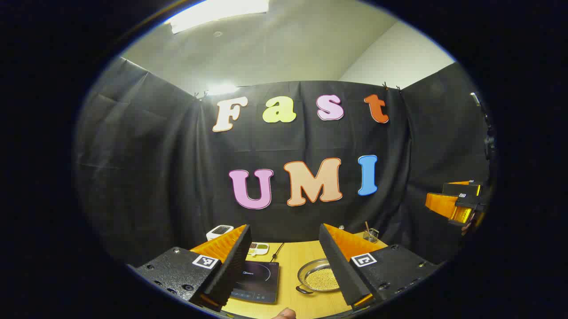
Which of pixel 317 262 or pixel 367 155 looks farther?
pixel 367 155

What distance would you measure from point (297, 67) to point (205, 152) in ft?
3.834

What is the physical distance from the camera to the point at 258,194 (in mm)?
831

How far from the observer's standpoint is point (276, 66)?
1.044 metres

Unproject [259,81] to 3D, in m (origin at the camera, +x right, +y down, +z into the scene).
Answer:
(-0.227, -0.832, 1.076)

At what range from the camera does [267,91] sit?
0.898 meters

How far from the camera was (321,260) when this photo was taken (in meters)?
0.399

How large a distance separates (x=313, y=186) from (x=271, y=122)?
1.678ft

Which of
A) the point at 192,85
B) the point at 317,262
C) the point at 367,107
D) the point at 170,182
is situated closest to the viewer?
the point at 317,262

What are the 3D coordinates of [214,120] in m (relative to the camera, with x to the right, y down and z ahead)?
(-0.511, -0.344, 0.907)

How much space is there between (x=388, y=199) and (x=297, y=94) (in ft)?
3.452

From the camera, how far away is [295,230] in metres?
0.800

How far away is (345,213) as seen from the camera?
2.636ft

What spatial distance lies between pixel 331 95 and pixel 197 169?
3.647 feet

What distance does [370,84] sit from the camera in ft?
2.738

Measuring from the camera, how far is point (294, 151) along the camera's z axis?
825mm

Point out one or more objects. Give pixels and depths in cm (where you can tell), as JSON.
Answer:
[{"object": "cooktop", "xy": [258, 281]}, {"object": "table", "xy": [306, 254], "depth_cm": 63.3}, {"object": "pot", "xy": [318, 277]}]

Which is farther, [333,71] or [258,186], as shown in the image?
[333,71]
